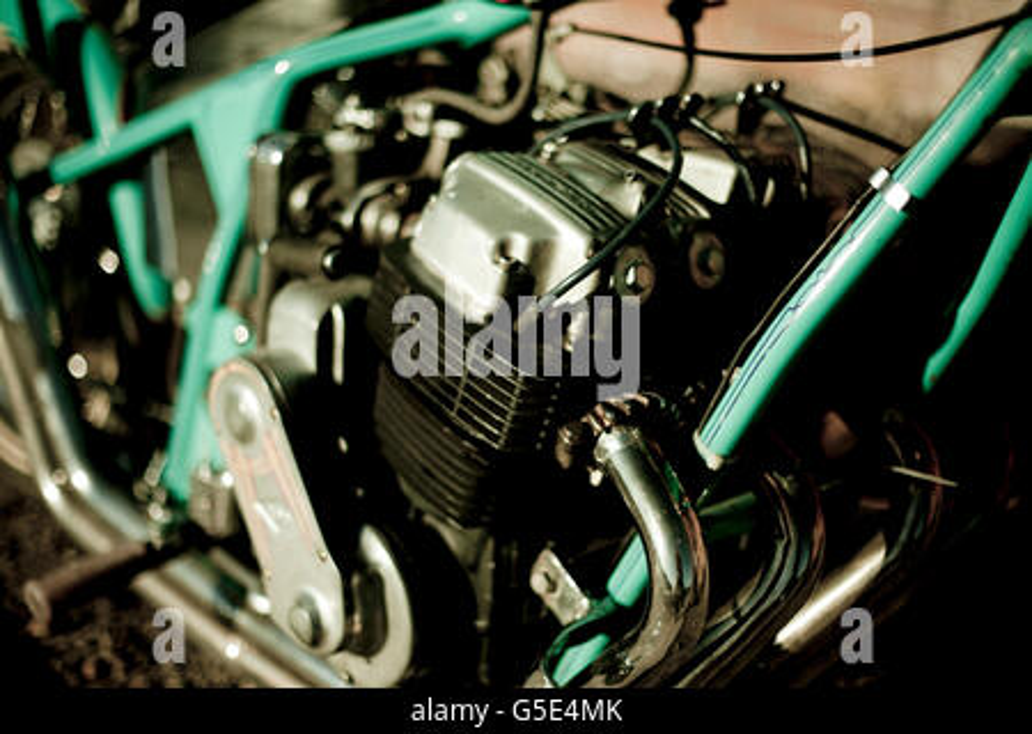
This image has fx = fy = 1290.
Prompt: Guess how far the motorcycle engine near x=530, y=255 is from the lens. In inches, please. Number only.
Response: 46.8

